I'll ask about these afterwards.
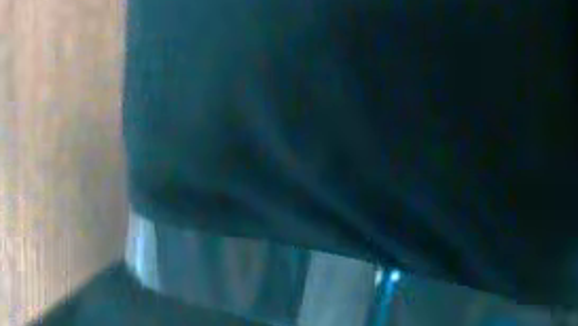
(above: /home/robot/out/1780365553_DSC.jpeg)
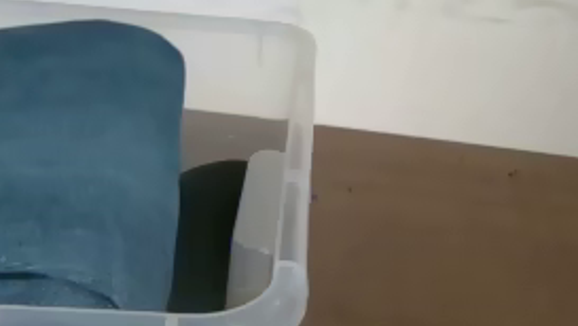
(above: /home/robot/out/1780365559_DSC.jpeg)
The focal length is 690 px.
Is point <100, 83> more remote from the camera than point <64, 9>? Nope
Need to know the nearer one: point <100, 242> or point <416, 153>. Point <100, 242>
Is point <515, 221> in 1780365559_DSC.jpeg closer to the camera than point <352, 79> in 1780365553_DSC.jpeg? Nope
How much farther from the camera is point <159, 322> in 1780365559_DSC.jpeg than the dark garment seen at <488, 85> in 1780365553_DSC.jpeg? 0.065 m
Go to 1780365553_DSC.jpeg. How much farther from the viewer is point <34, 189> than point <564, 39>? 0.104 m
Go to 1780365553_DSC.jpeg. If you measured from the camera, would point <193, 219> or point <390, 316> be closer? Point <390, 316>
